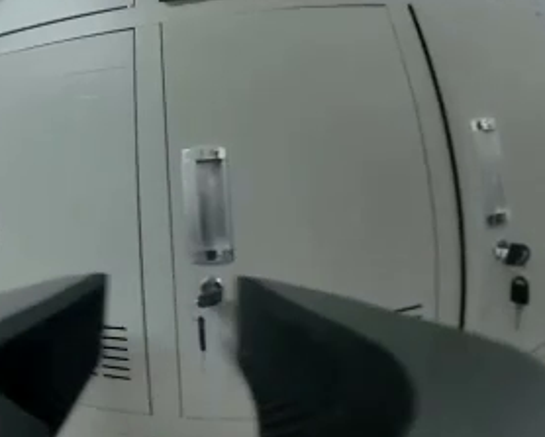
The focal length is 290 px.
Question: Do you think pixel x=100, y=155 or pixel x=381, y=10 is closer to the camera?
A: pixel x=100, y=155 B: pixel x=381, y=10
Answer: A: pixel x=100, y=155

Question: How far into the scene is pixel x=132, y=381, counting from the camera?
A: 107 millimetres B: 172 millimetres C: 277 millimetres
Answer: C: 277 millimetres

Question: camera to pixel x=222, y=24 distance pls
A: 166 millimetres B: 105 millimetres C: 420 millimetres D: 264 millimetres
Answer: D: 264 millimetres

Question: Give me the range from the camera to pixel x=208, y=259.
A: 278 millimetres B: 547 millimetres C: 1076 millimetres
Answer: A: 278 millimetres

